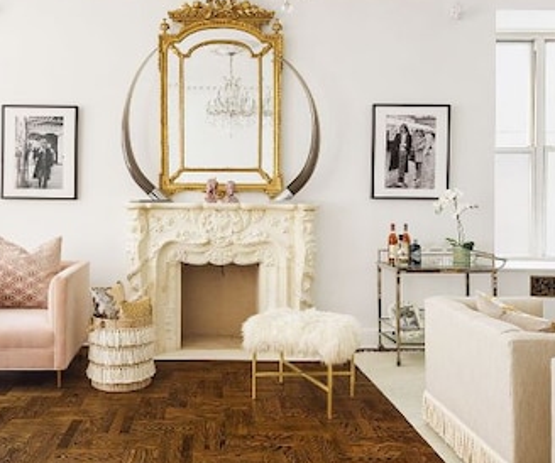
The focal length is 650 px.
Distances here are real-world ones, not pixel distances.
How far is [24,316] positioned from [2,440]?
113 centimetres

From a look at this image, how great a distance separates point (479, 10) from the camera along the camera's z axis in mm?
5540

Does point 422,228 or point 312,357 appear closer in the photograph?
point 312,357

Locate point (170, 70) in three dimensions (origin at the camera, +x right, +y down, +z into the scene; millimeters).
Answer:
(-894, -1344, 5259)

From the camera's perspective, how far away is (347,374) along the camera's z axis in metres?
4.39

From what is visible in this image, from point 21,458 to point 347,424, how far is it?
179cm

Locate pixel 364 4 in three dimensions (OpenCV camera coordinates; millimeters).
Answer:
(728, -1916, 5400)

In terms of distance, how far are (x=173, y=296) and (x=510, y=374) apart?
302cm

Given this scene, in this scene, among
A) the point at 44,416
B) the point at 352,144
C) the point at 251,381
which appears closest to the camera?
the point at 44,416

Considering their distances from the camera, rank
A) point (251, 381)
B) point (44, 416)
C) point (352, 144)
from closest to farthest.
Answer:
point (44, 416), point (251, 381), point (352, 144)

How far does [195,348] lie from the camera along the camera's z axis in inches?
213

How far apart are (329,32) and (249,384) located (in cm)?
287

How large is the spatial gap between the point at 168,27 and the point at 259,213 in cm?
171

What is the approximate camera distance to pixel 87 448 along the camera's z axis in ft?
11.4

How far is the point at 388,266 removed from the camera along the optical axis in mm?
5307

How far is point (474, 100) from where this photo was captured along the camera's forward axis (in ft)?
18.4

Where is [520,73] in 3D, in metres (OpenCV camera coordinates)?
(2.32, -1.54, 6.40)

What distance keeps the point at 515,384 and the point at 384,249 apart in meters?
2.70

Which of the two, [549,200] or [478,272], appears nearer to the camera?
[478,272]

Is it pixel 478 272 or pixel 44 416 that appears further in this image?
pixel 478 272

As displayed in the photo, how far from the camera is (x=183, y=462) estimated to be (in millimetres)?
3361

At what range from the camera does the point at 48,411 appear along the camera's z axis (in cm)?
400

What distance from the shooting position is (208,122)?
210 inches
